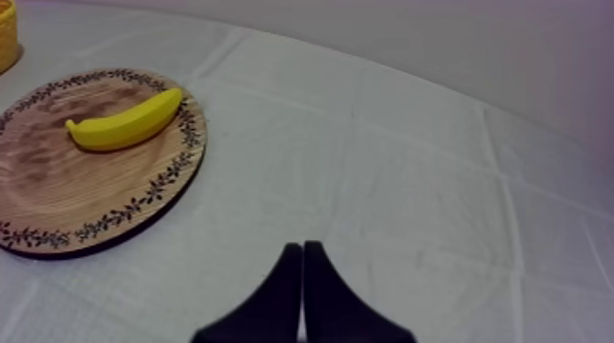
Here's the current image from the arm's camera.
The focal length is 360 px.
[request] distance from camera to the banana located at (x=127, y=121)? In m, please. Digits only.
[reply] 0.326
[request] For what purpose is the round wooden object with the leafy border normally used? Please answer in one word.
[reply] Serving
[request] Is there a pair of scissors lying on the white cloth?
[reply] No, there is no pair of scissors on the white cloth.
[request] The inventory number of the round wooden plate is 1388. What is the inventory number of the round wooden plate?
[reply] The inventory number of the round wooden plate is 1388.
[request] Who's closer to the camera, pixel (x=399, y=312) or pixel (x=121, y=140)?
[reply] pixel (x=399, y=312)
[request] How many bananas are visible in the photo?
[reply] There is one banana visible.
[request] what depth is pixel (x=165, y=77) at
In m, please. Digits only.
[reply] 0.447
